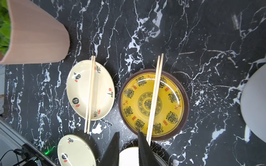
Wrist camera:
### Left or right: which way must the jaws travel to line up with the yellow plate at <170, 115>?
Right.

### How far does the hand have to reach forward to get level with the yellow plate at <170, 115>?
Approx. 92 mm.

